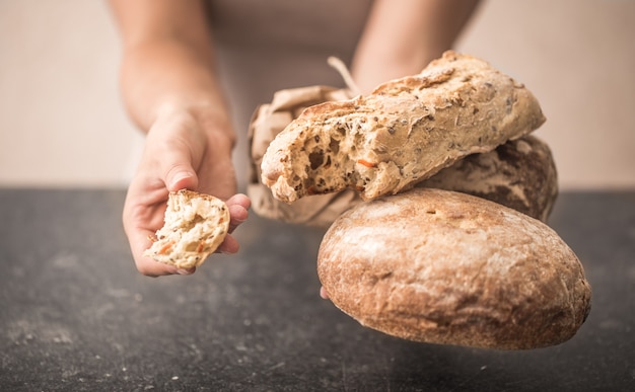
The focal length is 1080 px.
**the depth at the piece of bread at pixel (399,131)? Use centimetres.**
about 85.5 cm

**How far does the round loaf of bread at pixel (453,271) sit from the soft bread crumb in hand at pixel (190,229)? Use centimetres.**
about 21.4 cm

**Camera distance of the brown paper bag at pixel (267,134)? Use centimetres.**
about 101.8 cm

**The round loaf of bread at pixel (453,271) further away than point (419,53)? Yes or no?**
no

